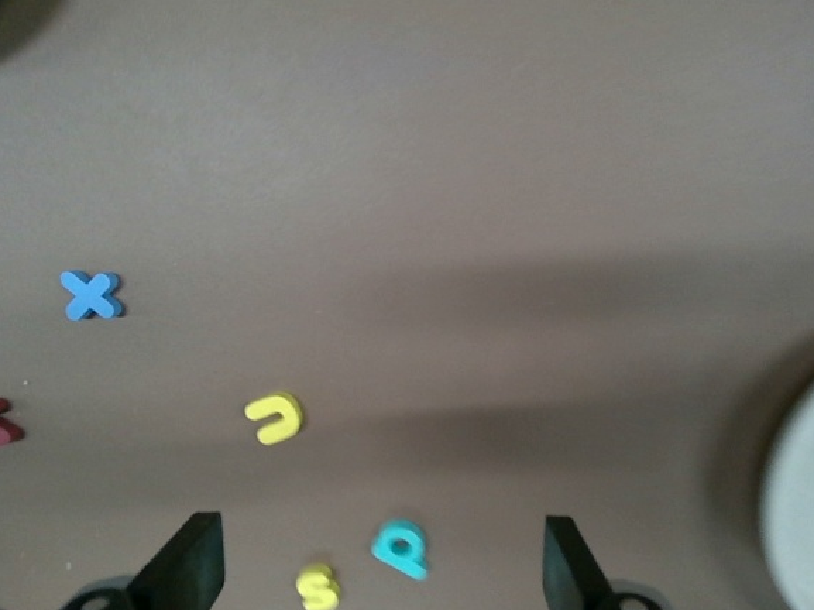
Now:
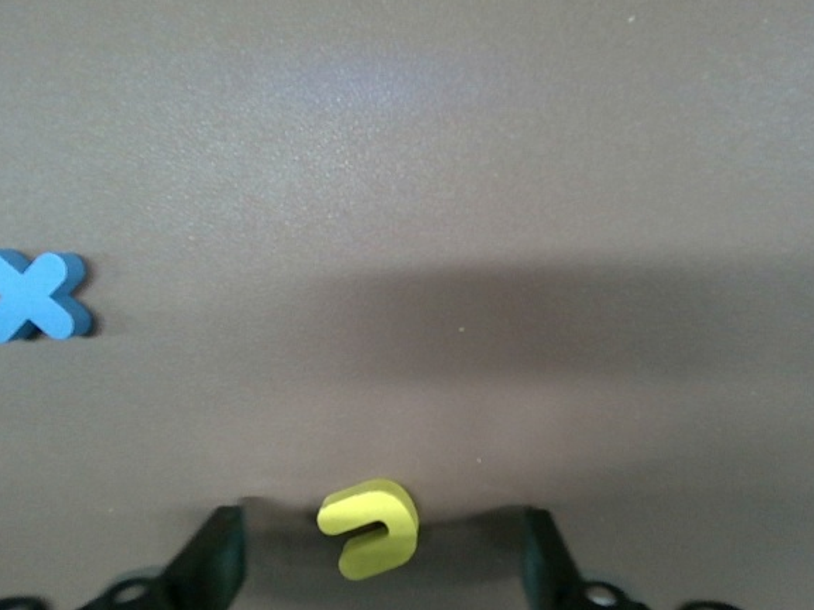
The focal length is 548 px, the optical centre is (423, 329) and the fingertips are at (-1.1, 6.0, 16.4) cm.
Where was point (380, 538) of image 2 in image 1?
[279, 421]
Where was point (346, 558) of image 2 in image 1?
[262, 432]
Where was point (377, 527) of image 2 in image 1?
[278, 415]
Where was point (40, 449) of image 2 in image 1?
[96, 378]
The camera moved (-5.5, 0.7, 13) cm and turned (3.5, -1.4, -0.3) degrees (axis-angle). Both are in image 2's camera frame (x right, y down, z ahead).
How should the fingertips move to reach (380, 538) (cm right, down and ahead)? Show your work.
Same point in image 1: (279, 421)
Lens distortion: small
Corrected for the turn = (279, 421) rotated by (-3.5, 1.4, 0.3) degrees = (291, 454)
Disparity in x = 291 - 380 = -89 px
Pixels from centre = 291 - 423 = -132 px
Depth = (focal length * move right - pixels from centre * move ahead) / disparity = (548 * (-5.5) - (-132) * 13) / (-89) = (-3014 - (-1716)) / (-89) = -1298 / (-89) = 14.6 cm
Right of the camera = (x - centre x) * depth / focal length = (380 - 423) * 14.6 / 548 = -1.1 cm
Down from the camera = (y - centre y) * depth / focal length = (538 - 329) * 14.6 / 548 = 5.6 cm
From the fingertips = (right, down, depth) - fingertips = (-1.1, 5.6, 14.6) - (-1.1, 6.0, 16.4) = (0.0, -0.4, -1.8) cm
If I closed now, would that point be between the fingertips? yes
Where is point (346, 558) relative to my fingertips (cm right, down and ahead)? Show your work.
Same point in image 1: (262, 432)
Lens distortion: small
Corrected for the turn = (262, 432) rotated by (-3.5, 1.4, 0.3) degrees = (274, 465)
Disparity in y = 465 - 558 = -93 px
Pixels from centre = 465 - 329 = 136 px
Depth = (focal length * move down - pixels from centre * move ahead) / disparity = (548 * 0.7 - 136 * 13) / (-93) = (383.6 - 1768) / (-93) = -1384.4 / (-93) = 14.9 cm
Right of the camera = (x - centre x) * depth / focal length = (346 - 423) * 14.9 / 548 = -2.1 cm
Down from the camera = (y - centre y) * depth / focal length = (558 - 329) * 14.9 / 548 = 6.2 cm
From the fingertips = (right, down, depth) - fingertips = (-2.1, 6.2, 14.9) - (-1.1, 6.0, 16.4) = (-1.0, 0.2, -1.5) cm
If I closed now, would that point be between the fingertips? yes
